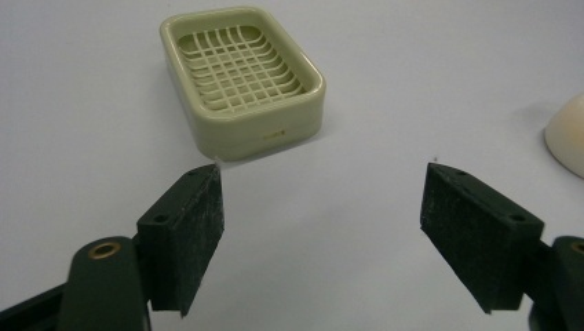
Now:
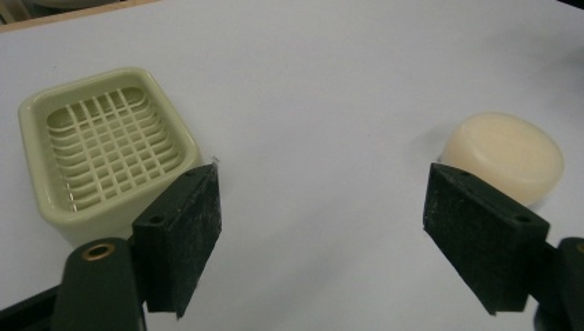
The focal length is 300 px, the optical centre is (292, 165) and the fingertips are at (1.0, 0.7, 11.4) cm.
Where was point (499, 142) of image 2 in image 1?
out of view
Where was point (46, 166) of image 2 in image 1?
[189, 75]
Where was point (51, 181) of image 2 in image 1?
[194, 88]
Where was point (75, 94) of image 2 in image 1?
[201, 23]
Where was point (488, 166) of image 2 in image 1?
out of view
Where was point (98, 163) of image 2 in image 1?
[225, 84]
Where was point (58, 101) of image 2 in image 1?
[188, 27]
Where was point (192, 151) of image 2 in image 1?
[318, 82]
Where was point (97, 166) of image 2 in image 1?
[224, 86]
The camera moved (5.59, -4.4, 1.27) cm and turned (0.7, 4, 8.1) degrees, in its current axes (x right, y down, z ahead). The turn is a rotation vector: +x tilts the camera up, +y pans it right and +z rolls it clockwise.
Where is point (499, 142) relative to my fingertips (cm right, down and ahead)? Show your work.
Same point in image 1: out of view, so can't triangulate
Estimated depth ≈ 18.8 cm
Right of the camera = (x - centre x) * depth / focal length = (499 - 292) * 18.8 / 300 = 13.0 cm
Down from the camera = (y - centre y) * depth / focal length = (142 - 165) * 18.8 / 300 = -1.4 cm
From the fingertips = (right, down, depth) - fingertips = (13.0, -1.4, 18.8) - (1.0, 0.7, 11.4) = (12.0, -2.1, 7.4) cm
Would closing now pinch that exact spot? no
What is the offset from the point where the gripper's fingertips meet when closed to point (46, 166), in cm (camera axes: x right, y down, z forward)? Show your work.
Same point in image 1: (189, 75)
Lens distortion: small
With the camera's turn undone = (189, 75) rotated by (-0.7, -4, -8.1) degrees = (154, 94)
Parallax in x = 154 - 46 = 108 px
Pixels from centre = 154 - 292 = -138 px
Depth = (focal length * move right - pixels from centre * move ahead) / parallax = (300 * 5.59 - (-138) * 1.27) / 108 = (1677 - (-175.26)) / 108 = 1852.26 / 108 = 17.2 cm
Right of the camera ≈ -14.3 cm
Down from the camera ≈ 0.0 cm
From the fingertips = (right, down, depth) - fingertips = (-14.3, 0.0, 17.2) - (1.0, 0.7, 11.4) = (-15.3, -0.7, 5.8) cm
Would closing now pinch that exact spot? no
